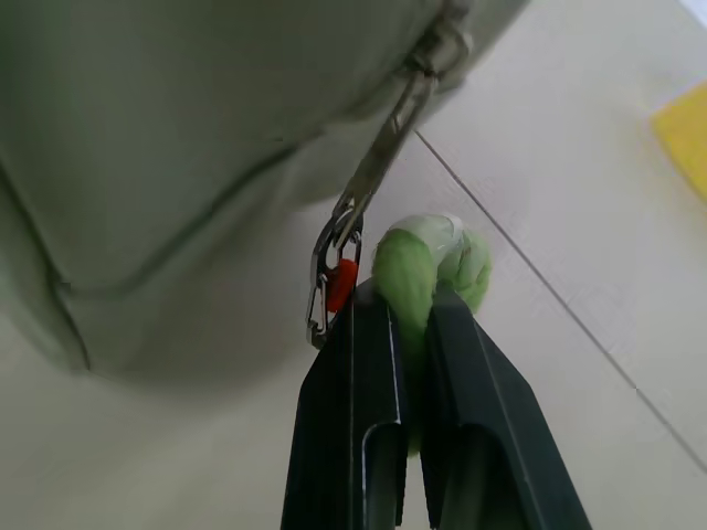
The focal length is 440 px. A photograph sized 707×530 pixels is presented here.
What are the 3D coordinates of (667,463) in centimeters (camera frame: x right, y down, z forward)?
(15.3, 9.5, 20.6)

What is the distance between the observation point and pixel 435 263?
0.08 meters

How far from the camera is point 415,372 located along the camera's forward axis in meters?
0.07

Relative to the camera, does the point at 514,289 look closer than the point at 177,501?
No

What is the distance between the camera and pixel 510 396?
0.206ft

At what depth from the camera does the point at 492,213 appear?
0.22 meters

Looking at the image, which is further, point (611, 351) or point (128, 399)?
point (611, 351)

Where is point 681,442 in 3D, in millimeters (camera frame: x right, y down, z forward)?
(166, 88, 214)

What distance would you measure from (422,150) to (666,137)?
0.21 metres

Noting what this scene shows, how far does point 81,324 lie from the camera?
0.373 ft

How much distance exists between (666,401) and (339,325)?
9.11 inches

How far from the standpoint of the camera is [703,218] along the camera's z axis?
31.3cm

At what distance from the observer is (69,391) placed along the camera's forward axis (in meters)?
0.11

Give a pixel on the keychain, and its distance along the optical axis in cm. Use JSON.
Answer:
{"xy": [429, 274], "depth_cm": 7.7}

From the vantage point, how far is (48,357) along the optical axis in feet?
0.36

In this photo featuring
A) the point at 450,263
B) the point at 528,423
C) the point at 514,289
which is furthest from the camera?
the point at 514,289

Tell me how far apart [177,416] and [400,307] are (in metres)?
0.08

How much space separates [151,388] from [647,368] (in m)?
0.23
